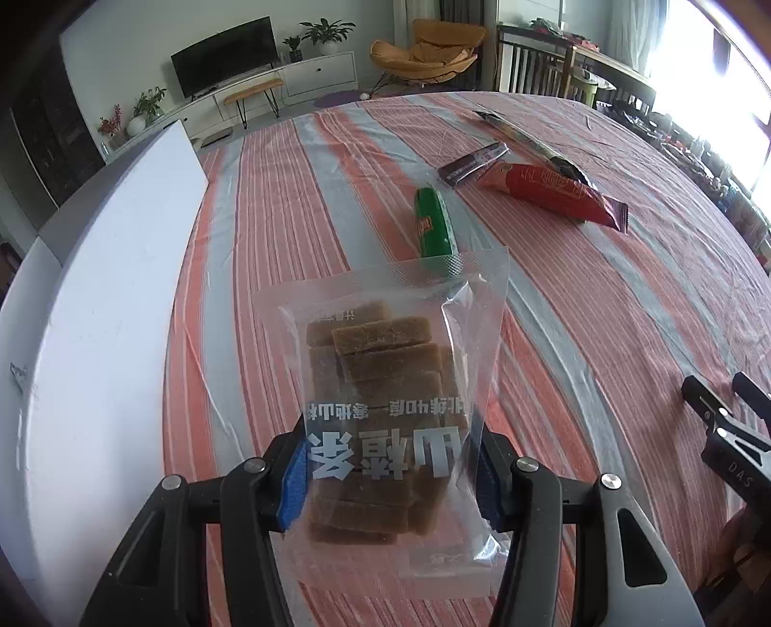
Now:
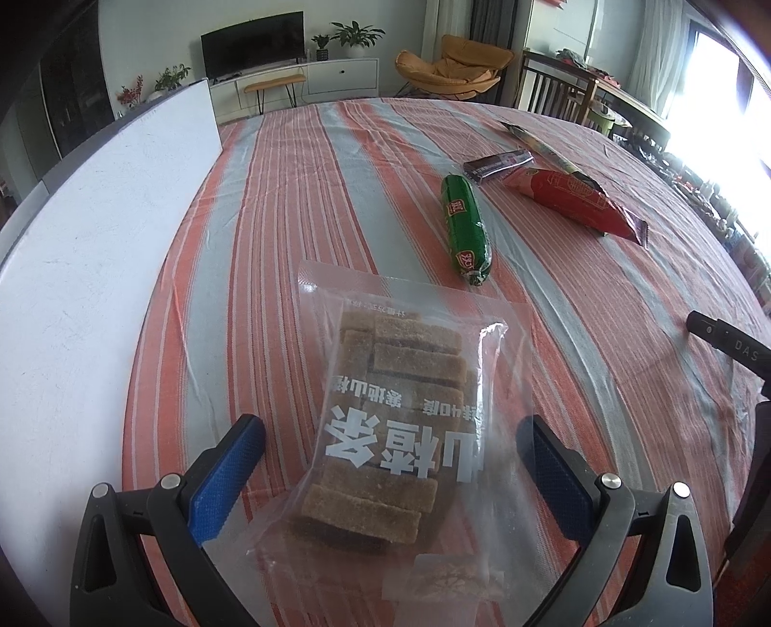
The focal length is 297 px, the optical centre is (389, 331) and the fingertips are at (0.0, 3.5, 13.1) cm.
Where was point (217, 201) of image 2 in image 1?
[211, 240]
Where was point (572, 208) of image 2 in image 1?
[548, 200]
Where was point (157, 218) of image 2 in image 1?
[157, 266]
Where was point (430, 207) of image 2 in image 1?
[408, 222]
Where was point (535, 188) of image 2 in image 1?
[510, 185]
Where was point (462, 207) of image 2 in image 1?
[430, 225]
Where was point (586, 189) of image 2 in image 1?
[560, 180]
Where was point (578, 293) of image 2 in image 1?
[556, 288]
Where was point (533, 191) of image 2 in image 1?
[509, 187]
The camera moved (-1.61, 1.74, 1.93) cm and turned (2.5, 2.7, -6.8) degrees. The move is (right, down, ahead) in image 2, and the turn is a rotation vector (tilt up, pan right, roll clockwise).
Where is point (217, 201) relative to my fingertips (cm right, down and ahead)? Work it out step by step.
In image 1: (211, 240)
Lens distortion: too large to triangulate
Estimated depth ≈ 20.3 cm
Right of the camera ≈ -14.6 cm
Down from the camera ≈ -11.0 cm
Offset = (right, down, depth) − fingertips = (-14.6, -11.0, 20.3) − (0.0, 3.5, 13.1) = (-14.6, -14.5, 7.2) cm
Between the fingers? no
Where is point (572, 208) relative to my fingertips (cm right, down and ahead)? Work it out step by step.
In image 1: (548, 200)
Lens distortion: too large to triangulate
Estimated depth ≈ 19.5 cm
Right of the camera ≈ 15.0 cm
Down from the camera ≈ -10.1 cm
Offset = (right, down, depth) − fingertips = (15.0, -10.1, 19.5) − (0.0, 3.5, 13.1) = (15.0, -13.6, 6.4) cm
Between the fingers? no
